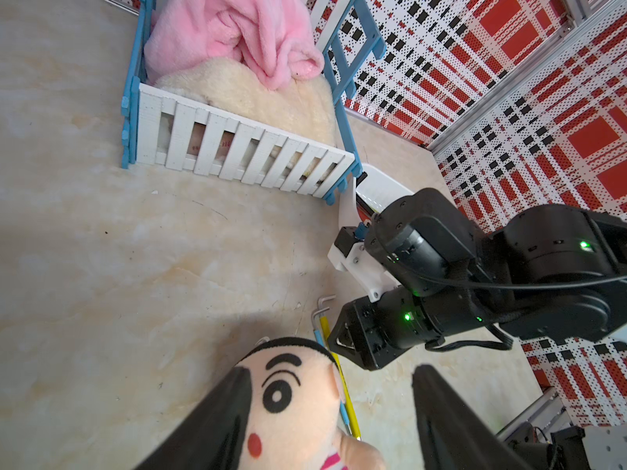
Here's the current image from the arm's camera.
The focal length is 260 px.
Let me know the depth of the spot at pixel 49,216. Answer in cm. ~26.6 centimetres
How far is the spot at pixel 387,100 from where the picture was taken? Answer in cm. ~76.8 centimetres
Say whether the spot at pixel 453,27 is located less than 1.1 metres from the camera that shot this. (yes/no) Yes
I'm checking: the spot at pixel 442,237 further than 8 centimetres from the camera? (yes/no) Yes
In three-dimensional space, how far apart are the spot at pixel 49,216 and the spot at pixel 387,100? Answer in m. ~0.779 metres
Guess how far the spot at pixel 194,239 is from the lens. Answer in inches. ~13.0 inches
